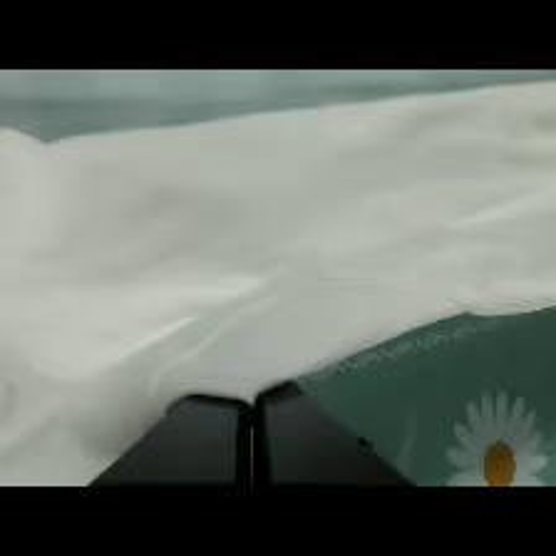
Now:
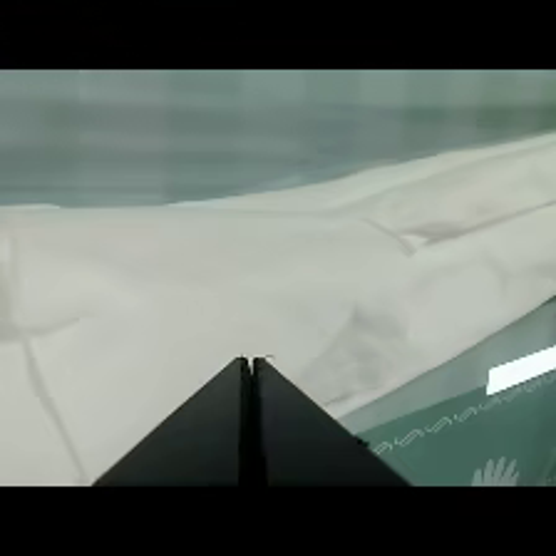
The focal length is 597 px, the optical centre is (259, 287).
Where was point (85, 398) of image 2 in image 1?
out of view
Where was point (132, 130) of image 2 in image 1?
out of view
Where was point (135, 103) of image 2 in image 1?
out of view
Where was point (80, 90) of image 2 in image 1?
out of view
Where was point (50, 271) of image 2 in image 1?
out of view
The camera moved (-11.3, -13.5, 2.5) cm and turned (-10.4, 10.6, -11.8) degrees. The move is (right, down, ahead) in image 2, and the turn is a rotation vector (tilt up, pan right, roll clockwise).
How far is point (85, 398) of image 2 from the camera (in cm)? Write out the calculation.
Match in image 1: out of view, so can't triangulate
Estimated depth ≈ 25.3 cm
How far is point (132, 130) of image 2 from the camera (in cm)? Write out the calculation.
Match in image 1: out of view, so can't triangulate
Estimated depth ≈ 24.3 cm
